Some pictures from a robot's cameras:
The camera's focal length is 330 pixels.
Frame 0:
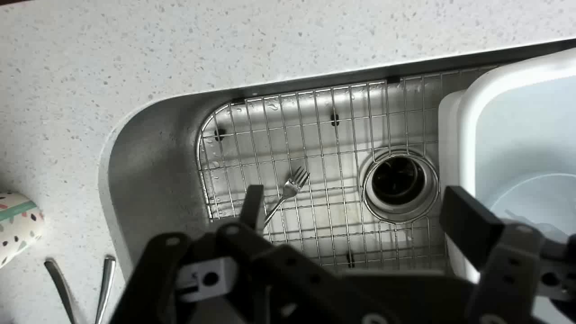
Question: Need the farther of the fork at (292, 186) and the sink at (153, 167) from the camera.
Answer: fork

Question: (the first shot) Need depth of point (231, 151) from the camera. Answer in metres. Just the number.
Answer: 0.544

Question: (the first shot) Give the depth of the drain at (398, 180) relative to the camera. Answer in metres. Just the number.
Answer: 0.570

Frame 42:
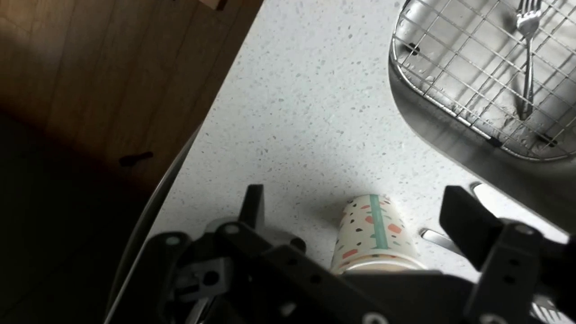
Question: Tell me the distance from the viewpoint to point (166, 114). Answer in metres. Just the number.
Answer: 1.401

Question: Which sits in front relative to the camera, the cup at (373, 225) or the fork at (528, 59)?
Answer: cup

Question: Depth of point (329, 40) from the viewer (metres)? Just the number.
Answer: 0.284

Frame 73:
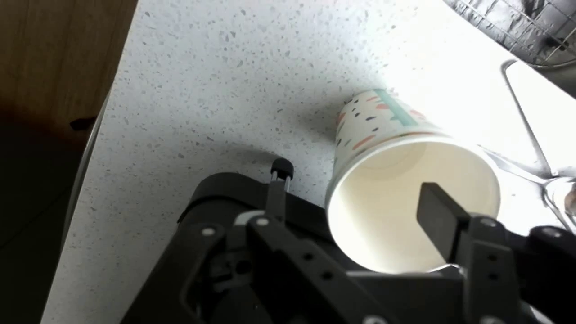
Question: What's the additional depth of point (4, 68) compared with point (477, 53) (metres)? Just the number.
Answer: 1.020

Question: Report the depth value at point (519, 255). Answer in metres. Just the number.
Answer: 0.113

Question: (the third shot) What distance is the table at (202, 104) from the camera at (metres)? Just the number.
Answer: 0.273

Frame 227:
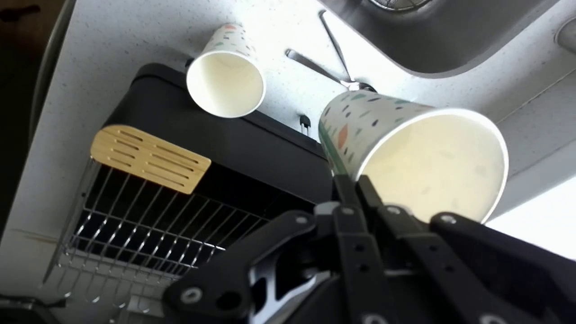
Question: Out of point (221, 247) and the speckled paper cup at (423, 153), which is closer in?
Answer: speckled paper cup at (423, 153)

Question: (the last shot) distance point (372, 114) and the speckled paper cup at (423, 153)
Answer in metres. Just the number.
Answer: 0.056

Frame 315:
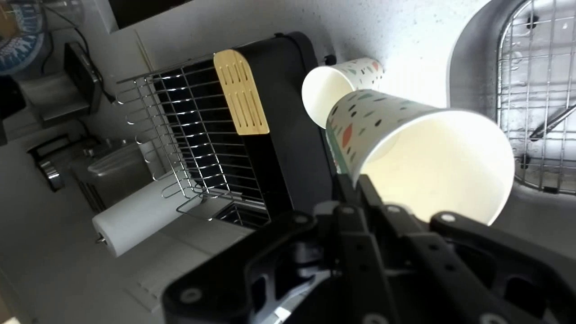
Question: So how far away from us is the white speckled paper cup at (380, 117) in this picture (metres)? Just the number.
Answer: 0.178

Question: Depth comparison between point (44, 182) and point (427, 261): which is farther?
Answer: point (44, 182)

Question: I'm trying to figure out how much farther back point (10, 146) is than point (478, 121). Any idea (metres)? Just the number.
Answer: 1.241

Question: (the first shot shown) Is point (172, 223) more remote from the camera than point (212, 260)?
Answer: yes

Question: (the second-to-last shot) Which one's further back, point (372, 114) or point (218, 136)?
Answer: point (218, 136)

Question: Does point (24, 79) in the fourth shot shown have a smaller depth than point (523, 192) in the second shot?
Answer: no

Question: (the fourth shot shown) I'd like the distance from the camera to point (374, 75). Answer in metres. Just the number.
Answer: 0.499

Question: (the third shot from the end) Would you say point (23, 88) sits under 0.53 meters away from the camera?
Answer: no

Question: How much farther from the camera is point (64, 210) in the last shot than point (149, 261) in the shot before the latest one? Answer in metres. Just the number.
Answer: 0.871

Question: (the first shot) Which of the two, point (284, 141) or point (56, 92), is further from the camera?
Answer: point (284, 141)

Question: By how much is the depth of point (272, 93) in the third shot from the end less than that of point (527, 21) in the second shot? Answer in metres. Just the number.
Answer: 0.175

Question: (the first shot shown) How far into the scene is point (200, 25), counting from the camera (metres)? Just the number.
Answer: 0.287

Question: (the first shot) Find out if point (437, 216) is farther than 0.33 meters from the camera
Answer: yes

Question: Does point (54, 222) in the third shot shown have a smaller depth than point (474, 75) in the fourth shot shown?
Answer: no

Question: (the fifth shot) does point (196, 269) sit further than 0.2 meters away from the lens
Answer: no

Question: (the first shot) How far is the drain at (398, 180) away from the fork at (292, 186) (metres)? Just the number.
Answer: 0.185

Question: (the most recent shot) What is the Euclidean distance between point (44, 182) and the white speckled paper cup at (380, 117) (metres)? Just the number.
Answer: 1.764

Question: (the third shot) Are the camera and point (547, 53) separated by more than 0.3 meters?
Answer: yes

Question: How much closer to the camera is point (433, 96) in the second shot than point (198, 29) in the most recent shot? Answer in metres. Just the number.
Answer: 0.218

